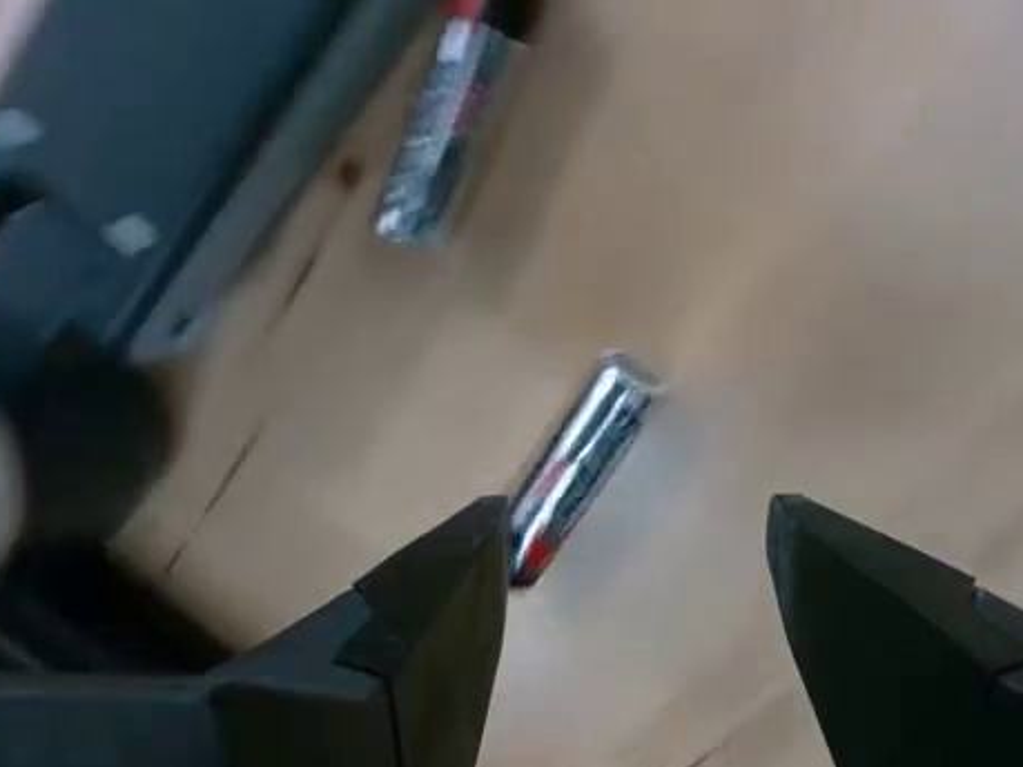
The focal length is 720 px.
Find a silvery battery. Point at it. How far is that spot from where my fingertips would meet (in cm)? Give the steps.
Where the fingertips would meet: pixel (651, 532), depth ~ 11.0 cm
Silvery battery: pixel (580, 467), depth ~ 13.5 cm
Ahead = object depth - fingertip depth = 13.5 - 11.0 = 2.5 cm
Right of the fingertips ~ -1.1 cm
Down from the fingertips ~ -0.8 cm
Straight-line distance = sqrt(ahead**2 + right**2 + down**2) = sqrt(2.5**2 + (-1.1)**2 + (-0.8)**2) = 2.8 cm
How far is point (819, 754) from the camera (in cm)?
15.3
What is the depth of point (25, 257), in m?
0.12
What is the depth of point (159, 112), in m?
0.11
